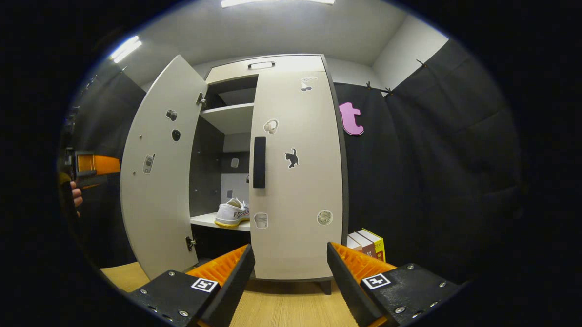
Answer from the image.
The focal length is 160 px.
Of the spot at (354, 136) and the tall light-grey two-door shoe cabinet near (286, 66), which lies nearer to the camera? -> The tall light-grey two-door shoe cabinet near (286, 66) is nearer.
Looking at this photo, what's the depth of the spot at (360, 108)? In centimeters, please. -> It's roughly 96.5 centimeters from the lens.
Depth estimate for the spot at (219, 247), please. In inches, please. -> I'd estimate 21.1 inches.
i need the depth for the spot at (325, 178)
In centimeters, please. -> It's 41.7 centimeters away.
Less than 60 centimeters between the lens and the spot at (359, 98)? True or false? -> false
